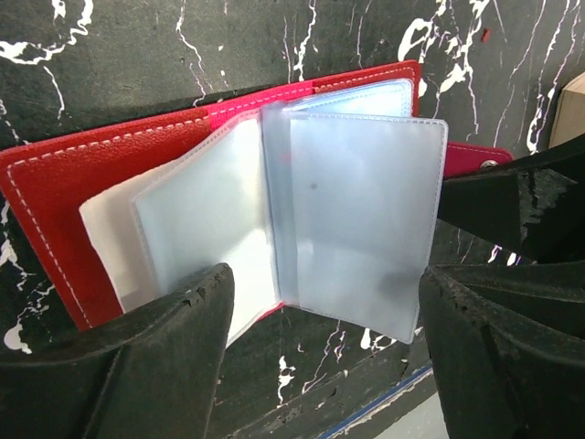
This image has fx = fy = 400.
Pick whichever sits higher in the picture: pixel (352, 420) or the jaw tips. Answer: the jaw tips
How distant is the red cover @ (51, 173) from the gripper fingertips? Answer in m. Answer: 0.091 meters
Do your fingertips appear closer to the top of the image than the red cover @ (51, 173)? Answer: no
